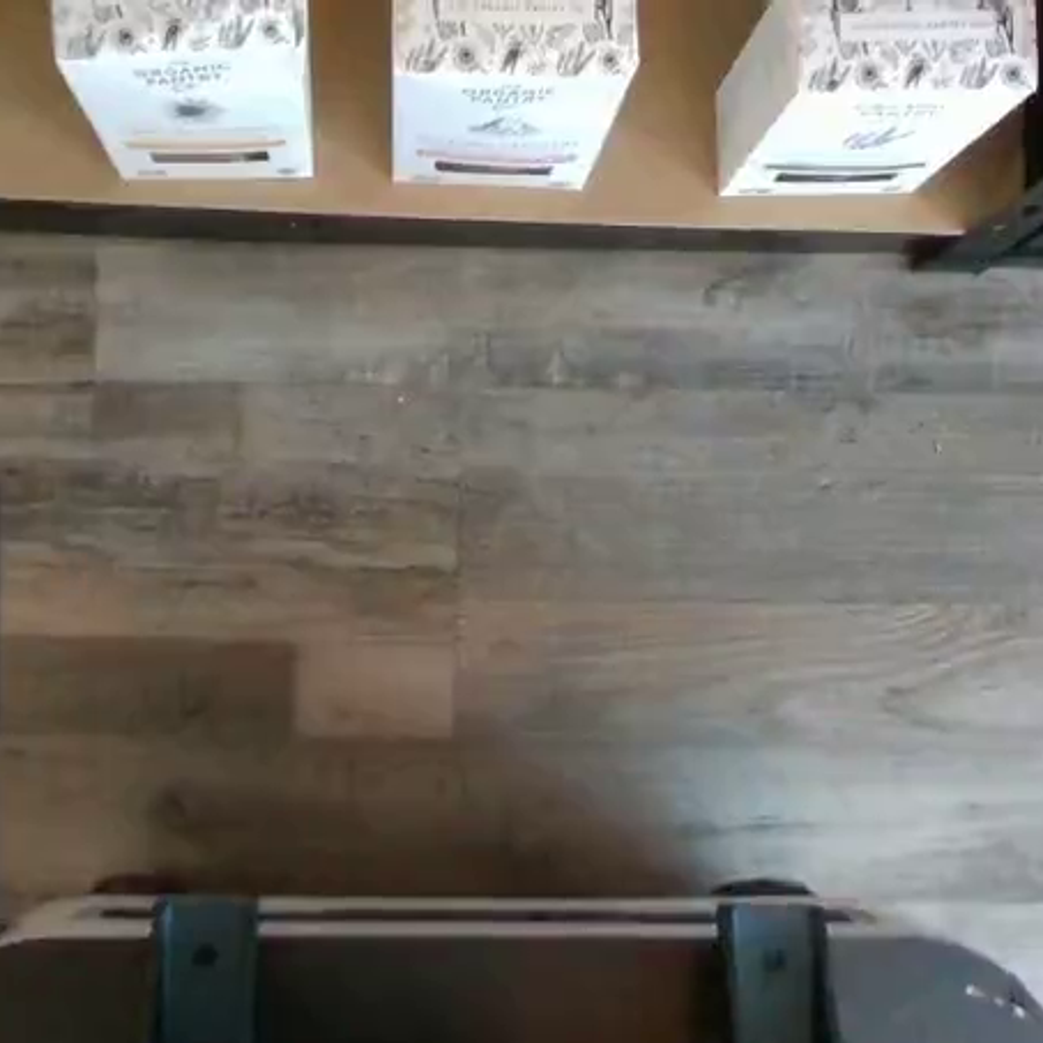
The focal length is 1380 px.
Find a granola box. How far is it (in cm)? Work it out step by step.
Location: (189, 86)
Endpoints: (72, 89), (309, 89)
Apparent size = 309 - 72 = 237 px
True size ~ 12.3 cm
Depth = focal length * true size / apparent size = 1380 * 12.3 / 237 = 71.6 cm
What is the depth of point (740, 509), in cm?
93.9
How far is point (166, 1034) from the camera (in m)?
0.57
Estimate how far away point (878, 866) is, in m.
0.93
